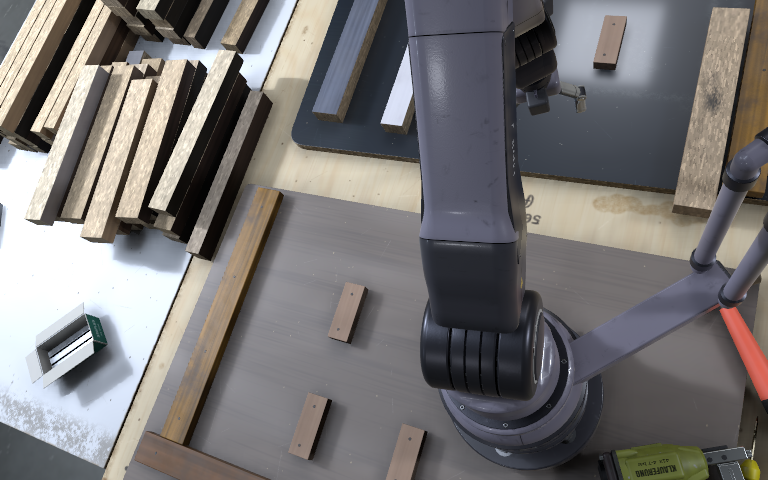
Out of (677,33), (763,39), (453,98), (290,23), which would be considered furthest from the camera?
(290,23)

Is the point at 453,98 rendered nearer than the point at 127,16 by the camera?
Yes

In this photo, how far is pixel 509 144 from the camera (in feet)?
1.404

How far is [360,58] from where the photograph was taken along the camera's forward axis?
1125 mm

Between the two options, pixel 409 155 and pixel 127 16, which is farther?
pixel 127 16

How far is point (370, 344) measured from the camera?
94.6 cm

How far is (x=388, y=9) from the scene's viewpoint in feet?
3.842

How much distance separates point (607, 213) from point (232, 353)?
24.72 inches

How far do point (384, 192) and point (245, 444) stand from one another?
18.08 inches

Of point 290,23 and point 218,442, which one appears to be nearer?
point 218,442

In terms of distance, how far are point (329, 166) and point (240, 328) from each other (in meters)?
0.321

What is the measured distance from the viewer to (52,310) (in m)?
1.188

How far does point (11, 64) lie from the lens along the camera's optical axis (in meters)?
1.303

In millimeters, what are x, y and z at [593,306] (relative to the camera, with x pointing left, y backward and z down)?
(-291, -864, 93)

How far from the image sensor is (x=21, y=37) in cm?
132.6

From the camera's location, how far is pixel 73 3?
134.0 centimetres

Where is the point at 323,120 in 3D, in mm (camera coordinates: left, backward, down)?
(109, -1123, -216)

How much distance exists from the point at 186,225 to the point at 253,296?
205mm

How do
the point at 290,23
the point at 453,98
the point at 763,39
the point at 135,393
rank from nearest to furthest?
1. the point at 453,98
2. the point at 763,39
3. the point at 135,393
4. the point at 290,23

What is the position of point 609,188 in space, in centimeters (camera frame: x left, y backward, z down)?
(-33.9, -93.5, -7.8)

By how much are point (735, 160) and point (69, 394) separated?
110.0cm

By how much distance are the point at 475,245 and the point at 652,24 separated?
0.739 metres

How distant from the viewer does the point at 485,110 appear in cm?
40.3
